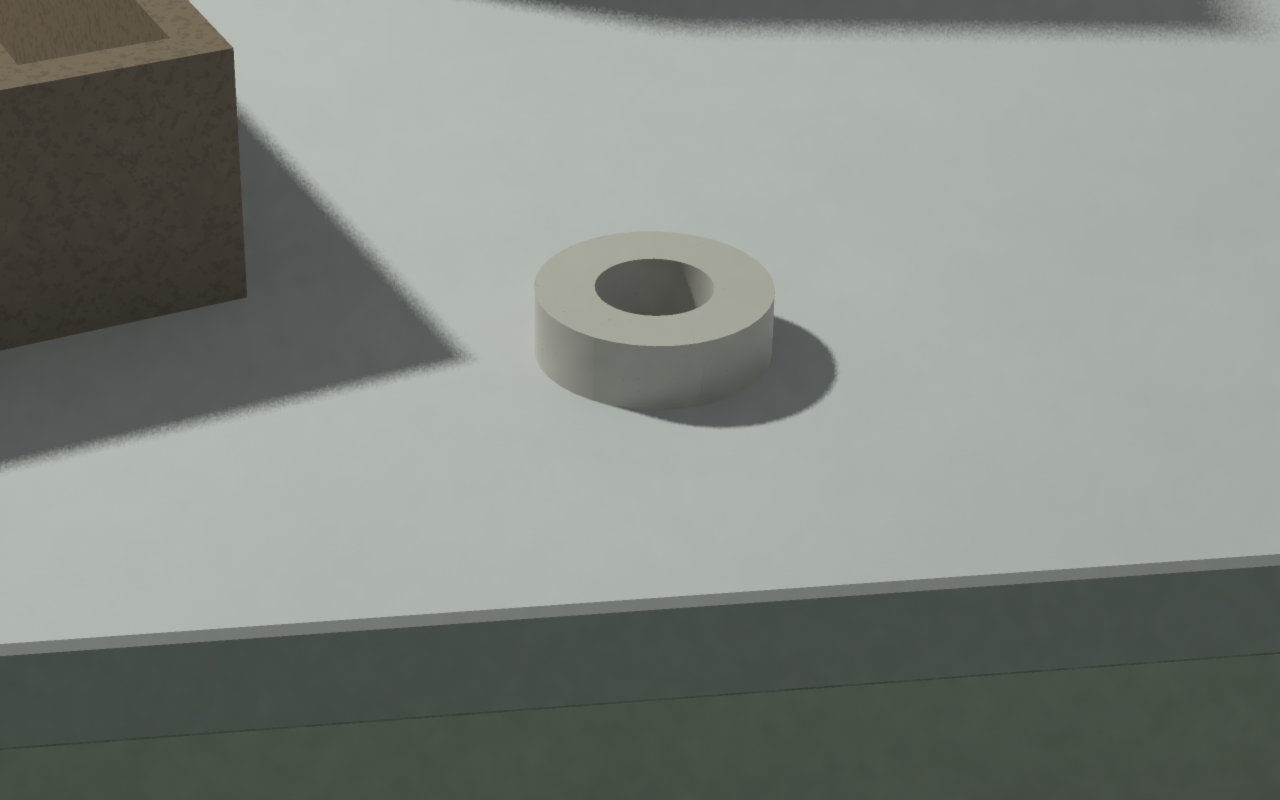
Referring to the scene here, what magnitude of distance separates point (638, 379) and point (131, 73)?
0.154 m

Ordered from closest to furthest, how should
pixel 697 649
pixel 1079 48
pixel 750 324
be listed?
pixel 697 649, pixel 750 324, pixel 1079 48

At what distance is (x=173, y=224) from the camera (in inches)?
32.17

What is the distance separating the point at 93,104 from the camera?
0.789 m

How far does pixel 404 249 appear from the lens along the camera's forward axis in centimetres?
86.5

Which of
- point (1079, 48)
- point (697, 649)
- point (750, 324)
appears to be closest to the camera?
point (697, 649)

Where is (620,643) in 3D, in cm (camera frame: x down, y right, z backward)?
(5.8, -0.5, -71.8)

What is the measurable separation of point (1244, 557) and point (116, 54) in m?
0.318

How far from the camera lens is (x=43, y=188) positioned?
0.794 m

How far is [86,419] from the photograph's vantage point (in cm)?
78.1

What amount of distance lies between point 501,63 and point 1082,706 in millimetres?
1008

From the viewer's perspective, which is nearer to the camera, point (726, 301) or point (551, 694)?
point (551, 694)

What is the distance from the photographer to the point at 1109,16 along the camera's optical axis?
3.340ft

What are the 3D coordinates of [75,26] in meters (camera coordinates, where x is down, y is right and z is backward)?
(-0.109, -0.165, -0.888)

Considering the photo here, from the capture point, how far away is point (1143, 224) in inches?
34.90

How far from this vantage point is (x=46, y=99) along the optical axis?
782 mm

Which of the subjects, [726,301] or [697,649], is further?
[726,301]

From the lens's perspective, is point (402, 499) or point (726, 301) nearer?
point (402, 499)

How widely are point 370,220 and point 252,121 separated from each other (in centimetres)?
7.7

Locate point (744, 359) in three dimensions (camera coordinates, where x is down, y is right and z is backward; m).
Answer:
(-0.011, 0.027, -0.795)

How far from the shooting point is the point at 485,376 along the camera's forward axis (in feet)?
2.636

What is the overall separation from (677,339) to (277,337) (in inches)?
4.47

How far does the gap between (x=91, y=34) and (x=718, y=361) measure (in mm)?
220
